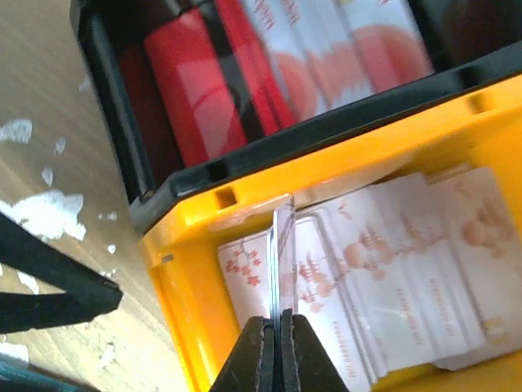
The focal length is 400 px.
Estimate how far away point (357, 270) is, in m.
0.188
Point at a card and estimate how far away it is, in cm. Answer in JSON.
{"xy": [514, 311], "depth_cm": 18.3}
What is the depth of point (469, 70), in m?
0.128
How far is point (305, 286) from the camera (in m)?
0.191
